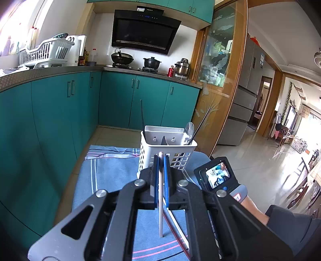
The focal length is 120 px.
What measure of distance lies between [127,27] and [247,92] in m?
1.959

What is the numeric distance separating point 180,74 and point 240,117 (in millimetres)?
1162

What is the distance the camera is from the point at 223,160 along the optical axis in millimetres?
253

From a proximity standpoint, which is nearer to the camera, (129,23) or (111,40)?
(129,23)

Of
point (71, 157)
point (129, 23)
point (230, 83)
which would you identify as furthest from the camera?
point (129, 23)

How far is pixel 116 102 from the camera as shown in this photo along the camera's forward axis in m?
1.416

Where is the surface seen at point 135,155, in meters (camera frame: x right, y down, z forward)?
(-0.095, 0.105, 0.457)

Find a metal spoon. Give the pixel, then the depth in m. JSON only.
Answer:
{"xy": [189, 129], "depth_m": 0.351}

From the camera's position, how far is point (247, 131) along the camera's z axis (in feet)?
10.119

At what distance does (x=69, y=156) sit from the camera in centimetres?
69.6

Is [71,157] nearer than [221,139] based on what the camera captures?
Yes

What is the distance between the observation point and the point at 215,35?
120.6 centimetres

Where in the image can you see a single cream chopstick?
(161,201)

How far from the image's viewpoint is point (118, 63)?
1.369m

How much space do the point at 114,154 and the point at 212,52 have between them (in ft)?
5.415

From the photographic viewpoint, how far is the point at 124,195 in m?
0.062

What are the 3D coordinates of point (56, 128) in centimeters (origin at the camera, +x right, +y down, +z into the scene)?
(-58.3, 0.8, 50.5)

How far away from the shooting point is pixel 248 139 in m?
2.460

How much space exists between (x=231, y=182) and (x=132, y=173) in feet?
0.962
